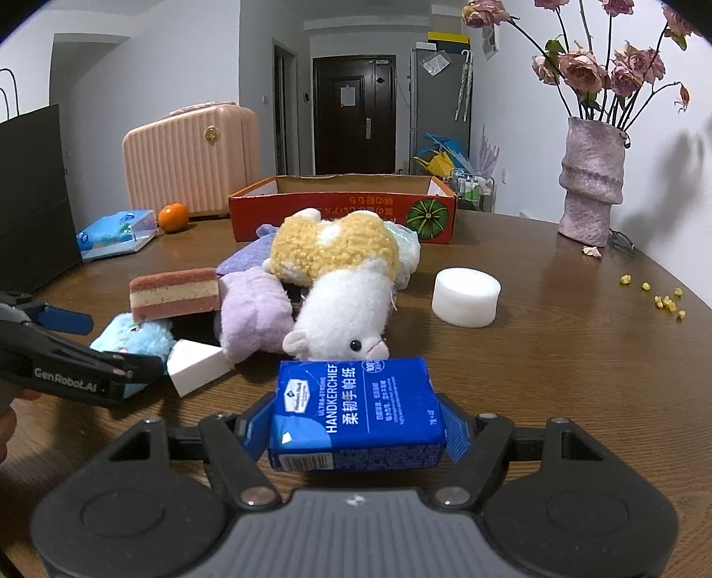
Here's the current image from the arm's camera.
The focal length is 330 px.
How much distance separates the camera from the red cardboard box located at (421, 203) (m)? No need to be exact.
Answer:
0.42 metres
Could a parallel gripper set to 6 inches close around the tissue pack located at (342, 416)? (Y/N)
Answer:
Y
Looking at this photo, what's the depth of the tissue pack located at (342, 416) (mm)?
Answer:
120 millimetres
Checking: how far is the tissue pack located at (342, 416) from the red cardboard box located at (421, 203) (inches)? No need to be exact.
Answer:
14 inches
